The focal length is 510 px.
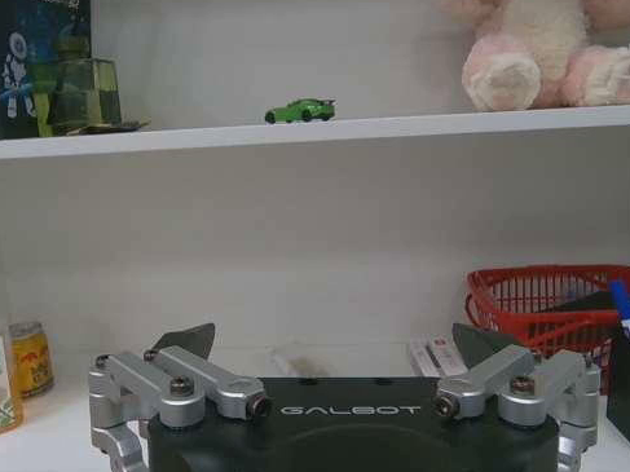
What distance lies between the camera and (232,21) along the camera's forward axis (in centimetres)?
69.6

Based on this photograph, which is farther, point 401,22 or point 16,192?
point 16,192

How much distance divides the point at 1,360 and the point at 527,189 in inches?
28.33

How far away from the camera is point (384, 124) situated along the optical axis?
0.486 metres

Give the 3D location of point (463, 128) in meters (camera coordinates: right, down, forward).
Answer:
(0.142, -0.103, 0.486)

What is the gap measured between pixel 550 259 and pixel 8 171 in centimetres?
82.2

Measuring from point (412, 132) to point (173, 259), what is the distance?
44.5 cm

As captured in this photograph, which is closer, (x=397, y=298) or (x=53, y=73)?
(x=53, y=73)

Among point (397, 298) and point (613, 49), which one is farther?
point (397, 298)

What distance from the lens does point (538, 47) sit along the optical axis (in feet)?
1.813

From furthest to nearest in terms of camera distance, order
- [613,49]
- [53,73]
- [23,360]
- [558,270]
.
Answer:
[558,270], [23,360], [53,73], [613,49]

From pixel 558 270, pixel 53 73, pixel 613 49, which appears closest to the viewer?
pixel 613 49

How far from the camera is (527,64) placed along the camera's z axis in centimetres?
48.4

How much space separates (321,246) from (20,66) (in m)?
0.453

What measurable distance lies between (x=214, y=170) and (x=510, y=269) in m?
0.459

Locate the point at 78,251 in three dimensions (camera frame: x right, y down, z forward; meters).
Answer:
(-0.366, 0.024, 0.782)

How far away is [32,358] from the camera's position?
67.4cm

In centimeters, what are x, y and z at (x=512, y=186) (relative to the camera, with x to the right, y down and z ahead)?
(28.5, -7.1, 73.4)

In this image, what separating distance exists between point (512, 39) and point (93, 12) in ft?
1.832

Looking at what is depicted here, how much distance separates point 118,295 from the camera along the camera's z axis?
2.612 ft

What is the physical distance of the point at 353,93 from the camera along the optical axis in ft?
2.335

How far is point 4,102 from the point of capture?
0.563 m

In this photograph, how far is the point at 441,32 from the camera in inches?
27.08
